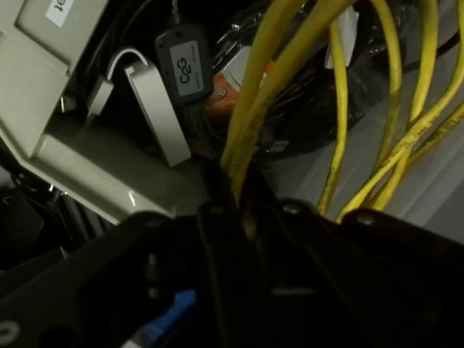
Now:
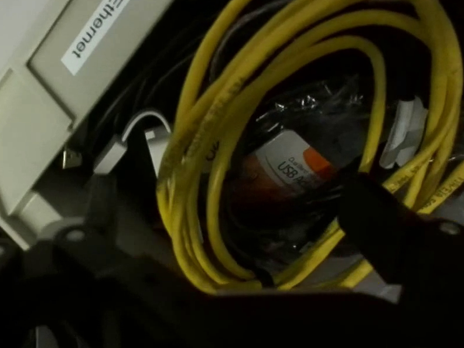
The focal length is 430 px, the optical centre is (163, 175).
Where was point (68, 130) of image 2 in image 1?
[66, 75]
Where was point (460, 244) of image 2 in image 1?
on the gripper
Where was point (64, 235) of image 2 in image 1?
on the gripper
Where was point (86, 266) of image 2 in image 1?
on the gripper
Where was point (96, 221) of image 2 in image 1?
on the gripper
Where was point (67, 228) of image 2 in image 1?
on the gripper
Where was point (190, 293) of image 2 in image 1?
on the gripper
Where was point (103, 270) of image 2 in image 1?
on the gripper
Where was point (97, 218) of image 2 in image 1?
on the gripper
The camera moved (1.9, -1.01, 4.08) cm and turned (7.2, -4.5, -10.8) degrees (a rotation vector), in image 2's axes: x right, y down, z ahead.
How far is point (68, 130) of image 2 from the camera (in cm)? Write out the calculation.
Match in image 1: (66, 75)
Lens distortion: small
Corrected for the turn = (66, 75) rotated by (-7.2, 4.5, 10.8) degrees = (117, 119)
Shift in x = 117 - 68 = 49 px
Pixels from centre = 117 - 163 = -46 px
Depth = (focal length * move right - pixels from centre * move ahead) / shift = (430 * 1.9 - (-46) * 4.08) / 49 = (817 - (-187.68)) / 49 = 1004.68 / 49 = 20.5 cm
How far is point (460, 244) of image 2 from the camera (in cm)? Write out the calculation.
Match in image 1: it moves with the camera, so can't triangulate
Estimated depth ~ 11.2 cm
